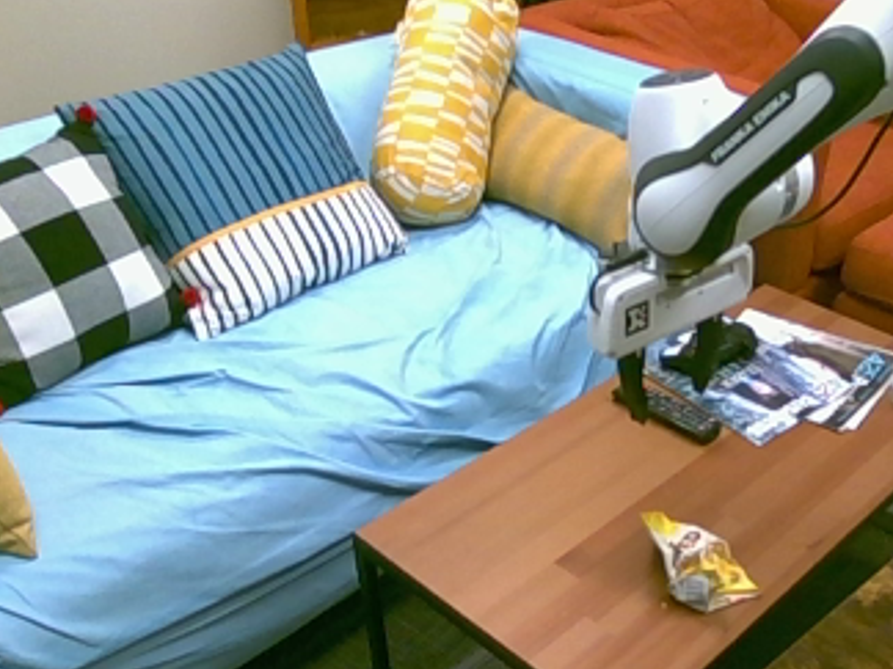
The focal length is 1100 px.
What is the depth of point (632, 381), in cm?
111.0
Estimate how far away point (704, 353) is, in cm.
115.7
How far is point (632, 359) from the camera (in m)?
1.087
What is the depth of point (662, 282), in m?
1.057
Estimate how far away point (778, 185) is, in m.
0.921
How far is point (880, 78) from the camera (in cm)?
76.4
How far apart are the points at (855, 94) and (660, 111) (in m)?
0.231
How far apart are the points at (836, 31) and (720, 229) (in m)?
0.176
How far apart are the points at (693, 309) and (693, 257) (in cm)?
20.5
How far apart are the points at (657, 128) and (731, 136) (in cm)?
15.0
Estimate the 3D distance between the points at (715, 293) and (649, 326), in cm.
9.1
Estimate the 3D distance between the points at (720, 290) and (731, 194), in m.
0.272
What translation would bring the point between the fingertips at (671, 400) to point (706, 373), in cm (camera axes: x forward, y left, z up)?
0.3, -3.8, 2.9
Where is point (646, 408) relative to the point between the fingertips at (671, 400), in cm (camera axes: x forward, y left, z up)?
-3.8, 2.9, -0.9
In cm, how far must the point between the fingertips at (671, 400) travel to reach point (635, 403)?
5.4
